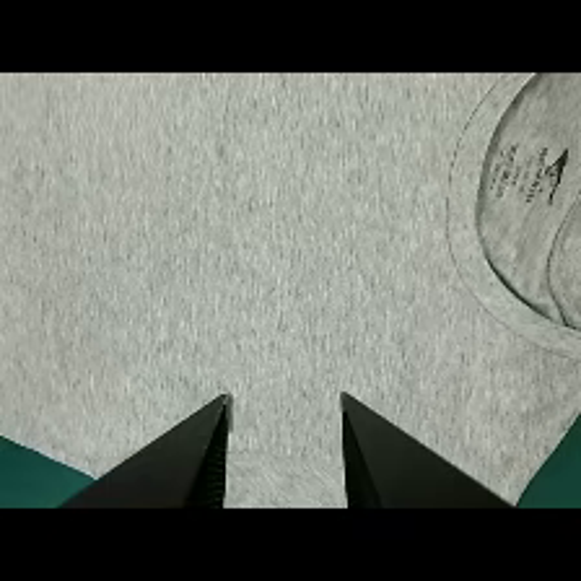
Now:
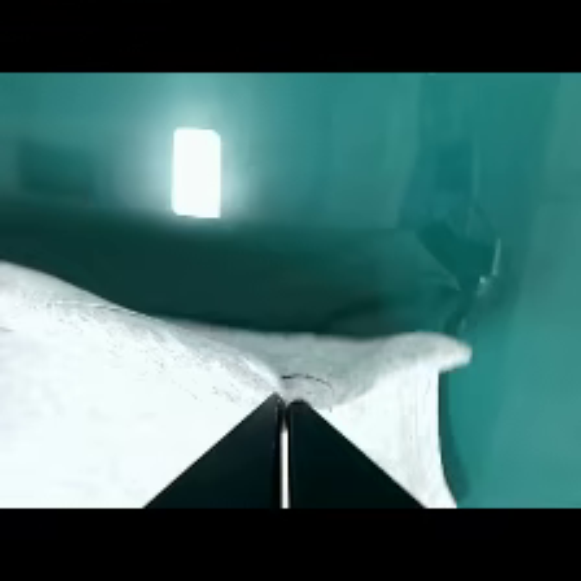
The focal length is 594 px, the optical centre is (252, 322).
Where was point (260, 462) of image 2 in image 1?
on the gripper
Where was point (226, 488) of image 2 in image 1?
on the gripper
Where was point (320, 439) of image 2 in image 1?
on the gripper
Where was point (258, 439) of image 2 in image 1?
on the gripper
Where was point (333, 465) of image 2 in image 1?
on the gripper
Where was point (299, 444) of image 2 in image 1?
on the gripper
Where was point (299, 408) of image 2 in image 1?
on the gripper
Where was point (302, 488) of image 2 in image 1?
on the gripper
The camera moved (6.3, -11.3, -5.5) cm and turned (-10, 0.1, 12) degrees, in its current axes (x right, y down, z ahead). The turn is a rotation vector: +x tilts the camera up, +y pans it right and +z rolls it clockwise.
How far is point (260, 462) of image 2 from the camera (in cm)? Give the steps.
Same point in image 1: it moves with the camera, so can't triangulate
Depth ≈ 12.1 cm
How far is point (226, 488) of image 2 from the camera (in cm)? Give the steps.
Same point in image 1: it moves with the camera, so can't triangulate
Depth ≈ 11.0 cm
